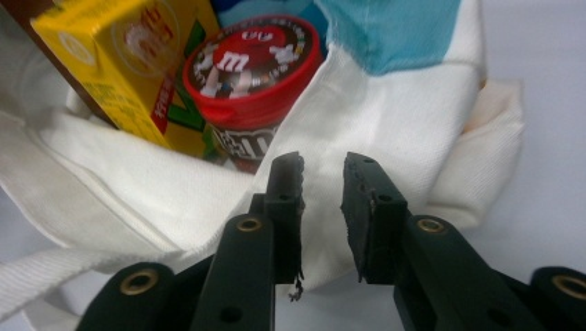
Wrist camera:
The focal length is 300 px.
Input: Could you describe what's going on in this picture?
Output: A dark two-fingered gripper points toward a white cloth bag lying on a pale surface. A yellow carton and a round container with a red lid are visible at the bag's opening, along with something blue behind them.
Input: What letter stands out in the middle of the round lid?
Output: A white lowercase "m" stands out on the lid.
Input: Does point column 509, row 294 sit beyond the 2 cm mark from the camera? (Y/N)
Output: Y.
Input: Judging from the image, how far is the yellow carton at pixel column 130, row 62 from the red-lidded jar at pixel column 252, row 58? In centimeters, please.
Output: 5.6
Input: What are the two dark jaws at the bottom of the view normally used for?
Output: Gripping and picking up objects
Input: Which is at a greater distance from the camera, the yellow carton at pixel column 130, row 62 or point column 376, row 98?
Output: yellow carton at pixel column 130, row 62
